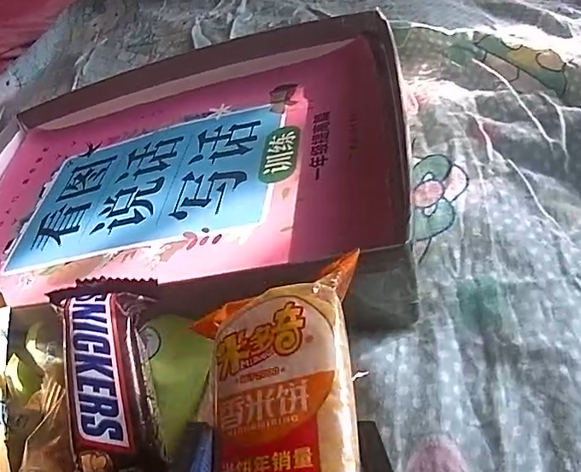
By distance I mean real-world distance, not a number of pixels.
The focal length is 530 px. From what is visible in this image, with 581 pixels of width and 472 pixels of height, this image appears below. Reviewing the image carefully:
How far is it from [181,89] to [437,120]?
0.197 meters

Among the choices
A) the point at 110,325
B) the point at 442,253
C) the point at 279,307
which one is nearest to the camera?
the point at 279,307

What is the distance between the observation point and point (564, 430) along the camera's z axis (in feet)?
0.450

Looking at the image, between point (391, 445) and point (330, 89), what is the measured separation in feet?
0.725

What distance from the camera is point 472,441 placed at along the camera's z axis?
5.65 inches

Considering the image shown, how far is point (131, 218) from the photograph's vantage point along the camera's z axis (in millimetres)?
271

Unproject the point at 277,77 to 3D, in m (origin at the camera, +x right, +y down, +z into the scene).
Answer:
(-0.009, -0.108, 0.345)

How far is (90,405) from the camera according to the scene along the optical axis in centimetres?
14.8

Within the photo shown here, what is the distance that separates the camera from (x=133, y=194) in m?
0.289

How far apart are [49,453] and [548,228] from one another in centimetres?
21.1

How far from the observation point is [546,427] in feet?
0.459

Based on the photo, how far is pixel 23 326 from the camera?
0.199 meters

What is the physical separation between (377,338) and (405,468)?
0.051m

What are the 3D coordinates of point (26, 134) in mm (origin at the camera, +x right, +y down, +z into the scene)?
(-221, -91, 399)

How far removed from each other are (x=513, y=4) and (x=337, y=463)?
40.6cm

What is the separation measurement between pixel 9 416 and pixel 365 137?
20.6 centimetres

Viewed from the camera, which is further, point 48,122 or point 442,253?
point 48,122

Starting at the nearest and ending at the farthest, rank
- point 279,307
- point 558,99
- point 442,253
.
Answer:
point 279,307 → point 442,253 → point 558,99

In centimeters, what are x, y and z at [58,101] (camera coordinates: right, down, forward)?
(-18.6, -11.4, 38.8)

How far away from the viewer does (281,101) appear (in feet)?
1.046

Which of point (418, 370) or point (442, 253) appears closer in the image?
point (418, 370)

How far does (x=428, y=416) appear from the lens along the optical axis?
154 millimetres

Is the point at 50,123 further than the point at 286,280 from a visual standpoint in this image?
Yes
